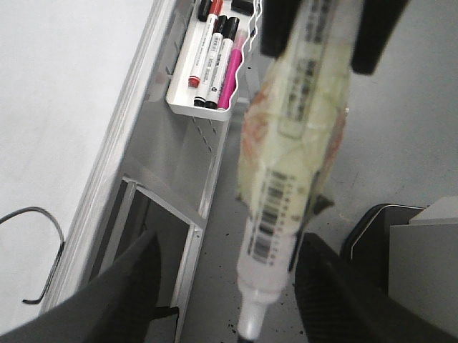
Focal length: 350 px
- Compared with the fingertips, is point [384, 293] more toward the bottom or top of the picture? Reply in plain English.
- Point [384, 293] is nearer the bottom of the picture than the fingertips.
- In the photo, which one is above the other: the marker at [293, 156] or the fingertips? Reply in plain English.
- In the photo, the marker at [293, 156] is above the fingertips.
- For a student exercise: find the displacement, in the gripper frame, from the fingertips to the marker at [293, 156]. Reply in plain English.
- Roughly 1.6 cm right, 4.2 cm up and 1.8 cm back.
